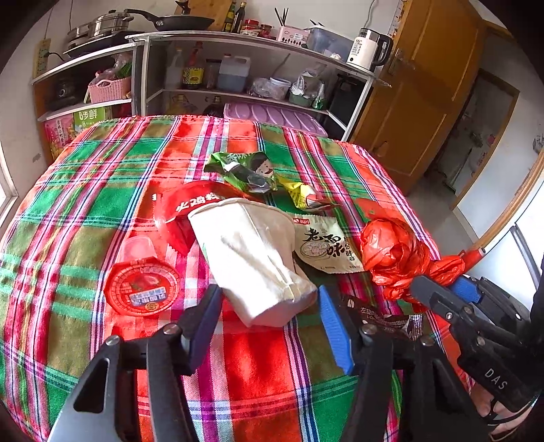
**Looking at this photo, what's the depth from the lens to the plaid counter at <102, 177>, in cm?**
approximately 17.6 centimetres

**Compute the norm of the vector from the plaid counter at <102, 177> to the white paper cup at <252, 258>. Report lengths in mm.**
approximately 205 millimetres

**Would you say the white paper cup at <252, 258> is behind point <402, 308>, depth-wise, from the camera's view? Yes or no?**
no

